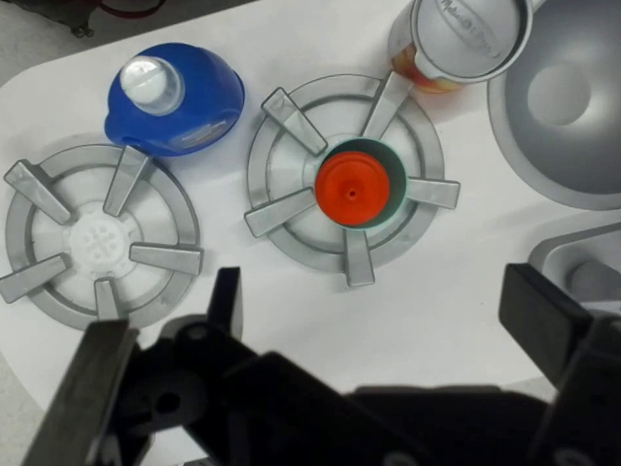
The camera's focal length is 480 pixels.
Point (x=5, y=58) is how far from the camera? Roughly is fine. 0.73 metres
Point (x=391, y=71) is how far from the camera? Roughly is fine. 0.30 metres
Point (x=262, y=326) is how far from the camera? Roughly is fine. 0.34 metres
Point (x=569, y=210) is how far from the camera? Roughly is fine. 0.33 metres
Point (x=199, y=259) is how far from the camera? Roughly is fine. 0.31 metres
Point (x=437, y=331) is how far from the camera? Roughly is fine. 0.34 metres
